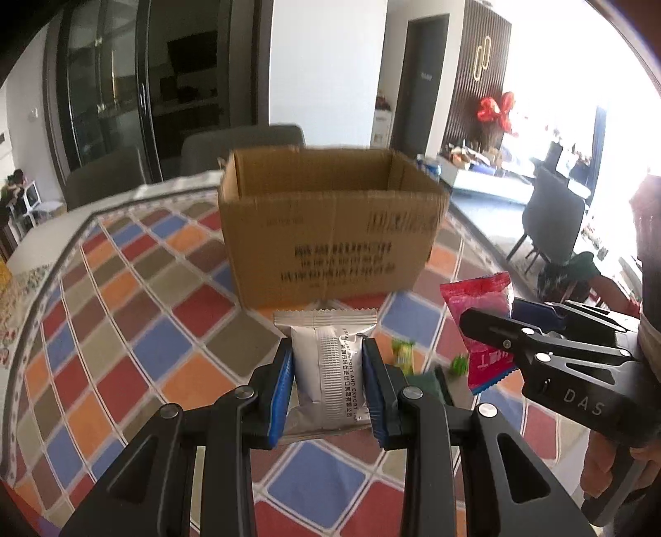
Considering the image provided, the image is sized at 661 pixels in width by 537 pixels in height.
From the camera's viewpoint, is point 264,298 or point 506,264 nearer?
point 264,298

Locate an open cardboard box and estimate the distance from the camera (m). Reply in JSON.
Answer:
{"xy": [330, 223], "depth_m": 0.227}

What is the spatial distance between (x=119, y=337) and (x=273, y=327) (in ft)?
0.707

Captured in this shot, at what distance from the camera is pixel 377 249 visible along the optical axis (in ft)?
0.863

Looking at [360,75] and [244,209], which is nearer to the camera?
[244,209]

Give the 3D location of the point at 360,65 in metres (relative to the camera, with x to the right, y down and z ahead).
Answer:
(0.174, -1.150, 0.991)

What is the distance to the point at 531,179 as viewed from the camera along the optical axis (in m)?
2.270

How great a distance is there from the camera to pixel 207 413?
72 millimetres

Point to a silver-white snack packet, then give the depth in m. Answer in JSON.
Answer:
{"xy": [328, 367], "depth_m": 0.106}

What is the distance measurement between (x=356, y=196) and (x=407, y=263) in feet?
0.387

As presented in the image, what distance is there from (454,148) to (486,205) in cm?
76.5

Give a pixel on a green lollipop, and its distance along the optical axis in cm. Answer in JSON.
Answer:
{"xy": [459, 365], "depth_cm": 24.2}

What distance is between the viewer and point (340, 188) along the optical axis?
0.355m

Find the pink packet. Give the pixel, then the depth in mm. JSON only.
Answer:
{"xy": [482, 295], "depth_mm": 135}

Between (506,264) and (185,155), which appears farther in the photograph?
(185,155)

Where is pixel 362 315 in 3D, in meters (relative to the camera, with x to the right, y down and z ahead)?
(0.018, 0.018, 0.132)

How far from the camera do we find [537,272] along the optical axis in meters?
1.576

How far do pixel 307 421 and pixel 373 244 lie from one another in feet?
0.628

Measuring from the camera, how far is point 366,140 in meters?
1.344

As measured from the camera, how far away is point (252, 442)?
0.212 feet

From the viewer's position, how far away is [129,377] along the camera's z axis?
212mm

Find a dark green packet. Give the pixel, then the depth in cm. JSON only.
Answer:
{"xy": [429, 379], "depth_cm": 23.7}

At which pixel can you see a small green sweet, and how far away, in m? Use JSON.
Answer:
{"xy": [403, 351], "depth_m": 0.252}
